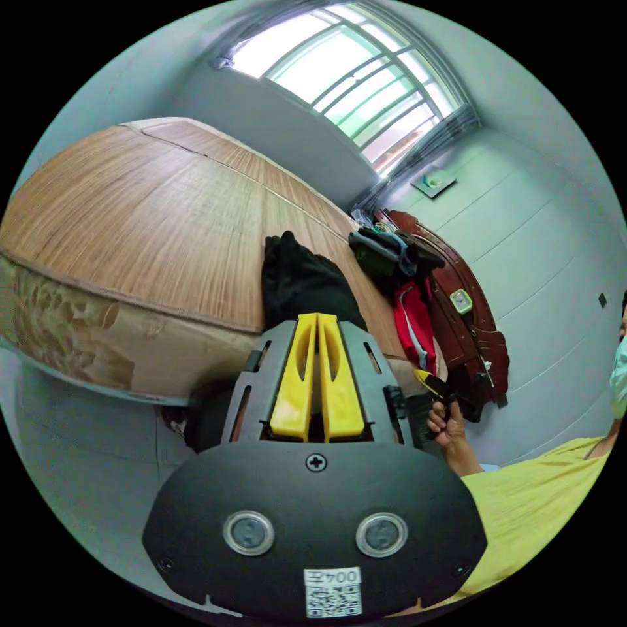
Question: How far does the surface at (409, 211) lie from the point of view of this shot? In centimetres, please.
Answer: 203.1 cm.

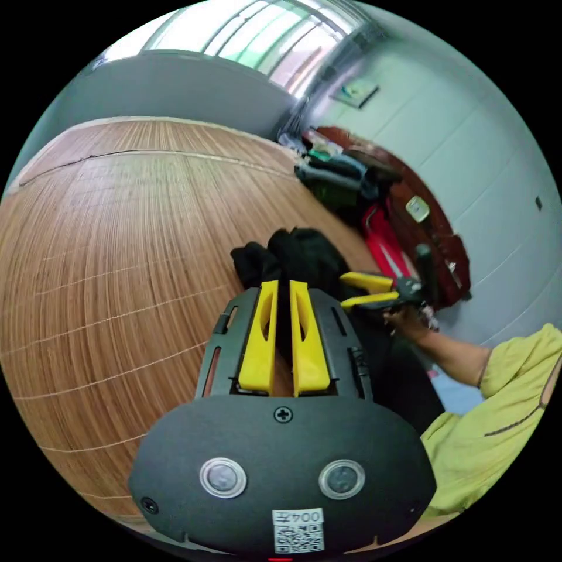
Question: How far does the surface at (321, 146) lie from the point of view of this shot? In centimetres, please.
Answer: 105.3 cm.

